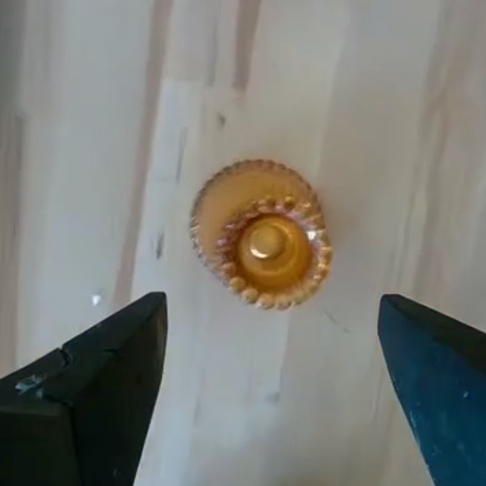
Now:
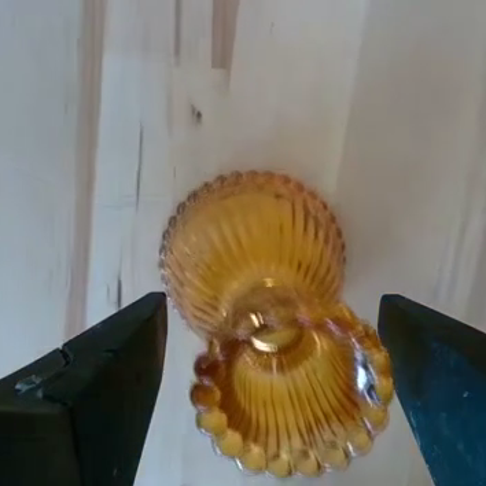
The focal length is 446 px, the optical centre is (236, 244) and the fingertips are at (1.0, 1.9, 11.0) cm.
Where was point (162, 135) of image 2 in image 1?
[197, 135]
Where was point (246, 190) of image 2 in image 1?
[254, 170]
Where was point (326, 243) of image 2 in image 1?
[308, 213]
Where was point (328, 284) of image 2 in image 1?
[311, 243]
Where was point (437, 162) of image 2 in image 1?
[390, 159]
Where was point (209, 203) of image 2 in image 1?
[227, 181]
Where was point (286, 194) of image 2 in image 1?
[281, 174]
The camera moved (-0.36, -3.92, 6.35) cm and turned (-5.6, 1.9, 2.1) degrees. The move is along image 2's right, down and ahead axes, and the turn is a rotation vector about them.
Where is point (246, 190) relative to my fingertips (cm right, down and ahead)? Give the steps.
In image 1: (254, 170)
Lens distortion: small
With the camera's turn undone = (254, 170) rotated by (5.6, -1.9, -2.1) degrees = (236, 124)
Parallax in y = 124 - 190 = -66 px
Pixels from centre = 124 - 244 = -120 px
Depth = (focal length · move down - pixels from centre · move ahead) / parallax = (446 · (-3.92) - (-120) · 6.35) / (-66) = (-1748.32 - (-762)) / (-66) = -986.32 / (-66) = 14.9 cm
Right of the camera = (x - centre x) · depth / focal length = (246 - 236) · 14.9 / 446 = 0.3 cm
Down from the camera = (y - centre y) · depth / focal length = (190 - 244) · 14.9 / 446 = -1.8 cm
Offset = (right, down, depth) - fingertips = (0.3, -1.8, 14.9) - (1.0, 1.9, 11.0) = (-0.7, -3.7, 3.9) cm
Would closing now pinch that exact spot? no
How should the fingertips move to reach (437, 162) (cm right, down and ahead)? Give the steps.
In image 1: (390, 159)
Lens distortion: small
With the camera's turn undone = (390, 159) rotated by (5.6, -1.9, -2.1) degrees = (373, 109)
Parallax in x = 373 - 437 = -64 px
Pixels from centre = 373 - 236 = 137 px
Depth = (focal length · move right - pixels from centre · move ahead) / parallax = (446 · (-0.36) - 137 · 6.35) / (-64) = (-160.56 - 869.95) / (-64) = -1030.51 / (-64) = 16.1 cm
Right of the camera = (x - centre x) · depth / focal length = (437 - 236) · 16.1 / 446 = 7.3 cm
Down from the camera = (y - centre y) · depth / focal length = (162 - 244) · 16.1 / 446 = -3.0 cm
Offset = (right, down, depth) - fingertips = (7.3, -3.0, 16.1) - (1.0, 1.9, 11.0) = (6.3, -4.9, 5.1) cm
Would closing now pinch that exact spot? no
